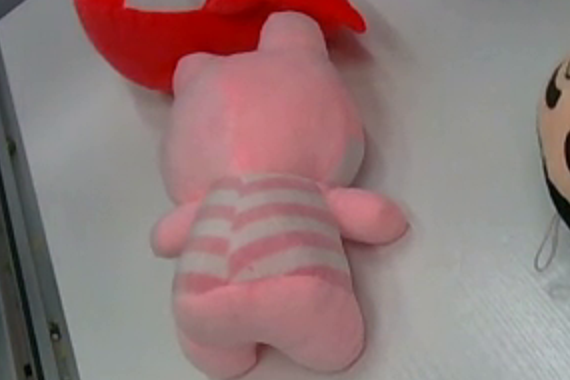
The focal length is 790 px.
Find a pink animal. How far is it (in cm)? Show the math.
Position in the image: (265, 143)
Edges: (152, 237), (350, 179)
Size in pixels = √((350 - 152)² + (237 - 179)²) = 206 px
True size ≈ 11.1 cm
Depth = focal length · true size / size in pixels = 790 · 11.1 / 206 = 42.6 cm
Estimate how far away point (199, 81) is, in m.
0.427
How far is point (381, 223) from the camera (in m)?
0.403
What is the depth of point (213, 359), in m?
0.398
